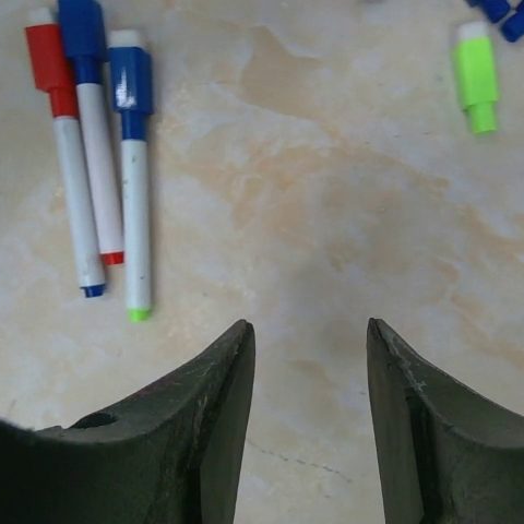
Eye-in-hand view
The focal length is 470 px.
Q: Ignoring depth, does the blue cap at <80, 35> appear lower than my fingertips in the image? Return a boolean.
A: False.
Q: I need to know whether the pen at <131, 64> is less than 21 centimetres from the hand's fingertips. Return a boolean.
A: True
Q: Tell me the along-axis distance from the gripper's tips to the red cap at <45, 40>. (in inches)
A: Roughly 3.9 inches.
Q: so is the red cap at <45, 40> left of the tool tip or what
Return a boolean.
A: True
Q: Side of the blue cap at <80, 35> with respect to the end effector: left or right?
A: Left.
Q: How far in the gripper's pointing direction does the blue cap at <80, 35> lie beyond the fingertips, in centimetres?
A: Roughly 10.2 centimetres.
